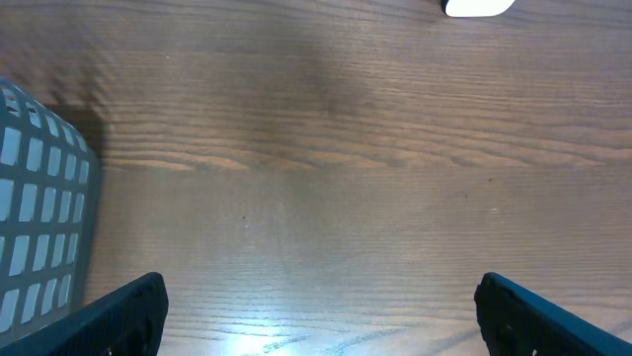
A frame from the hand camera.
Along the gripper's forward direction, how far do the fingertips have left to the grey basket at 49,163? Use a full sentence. Along the tool axis, the grey basket at 49,163 sits beyond the tool tip by 0.157 m.
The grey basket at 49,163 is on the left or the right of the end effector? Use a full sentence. In this image, the grey basket at 49,163 sits on the gripper's left.
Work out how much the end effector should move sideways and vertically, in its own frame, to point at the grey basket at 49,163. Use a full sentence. Move the gripper 0.210 m to the left and 0.026 m down.
